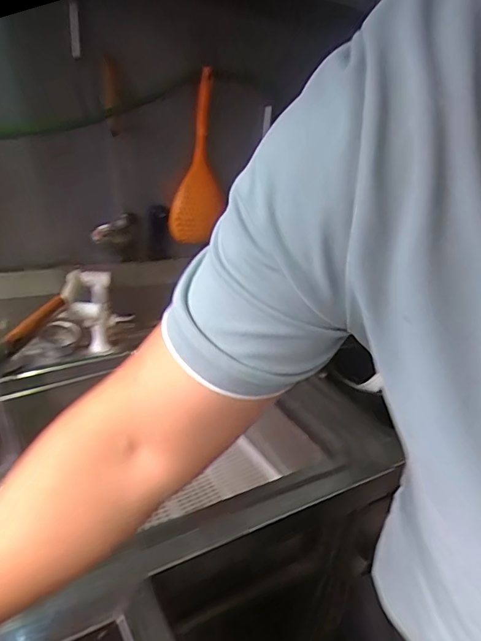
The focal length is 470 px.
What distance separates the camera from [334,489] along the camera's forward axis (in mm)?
647

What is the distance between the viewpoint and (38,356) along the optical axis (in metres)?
0.884

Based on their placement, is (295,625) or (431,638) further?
(295,625)

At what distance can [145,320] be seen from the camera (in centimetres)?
101.3

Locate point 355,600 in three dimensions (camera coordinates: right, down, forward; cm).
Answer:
(27.3, 66.5, 111.3)

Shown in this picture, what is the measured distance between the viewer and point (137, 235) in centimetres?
95.8

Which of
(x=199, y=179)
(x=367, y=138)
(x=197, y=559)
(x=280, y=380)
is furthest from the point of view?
(x=199, y=179)

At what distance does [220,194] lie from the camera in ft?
3.512

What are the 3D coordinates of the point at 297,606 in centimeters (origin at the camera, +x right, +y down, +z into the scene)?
(13.5, 67.3, 110.5)

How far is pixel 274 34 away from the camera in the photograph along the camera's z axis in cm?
109.2

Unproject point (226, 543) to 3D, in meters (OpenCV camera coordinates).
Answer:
(-0.017, 0.265, 0.557)

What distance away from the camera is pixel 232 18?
3.153 feet

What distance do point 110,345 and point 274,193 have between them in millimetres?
773

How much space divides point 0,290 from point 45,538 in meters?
0.656

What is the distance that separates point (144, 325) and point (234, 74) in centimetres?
56.7

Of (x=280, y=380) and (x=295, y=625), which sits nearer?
(x=280, y=380)

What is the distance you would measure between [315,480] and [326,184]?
1.793 feet

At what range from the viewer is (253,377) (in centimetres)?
24.2

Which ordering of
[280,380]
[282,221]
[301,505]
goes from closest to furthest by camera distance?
[282,221]
[280,380]
[301,505]

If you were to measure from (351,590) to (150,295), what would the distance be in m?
0.833

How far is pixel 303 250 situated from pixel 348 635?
1190 mm

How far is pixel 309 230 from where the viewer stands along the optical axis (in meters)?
0.203

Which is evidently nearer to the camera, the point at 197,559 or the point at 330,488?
the point at 197,559
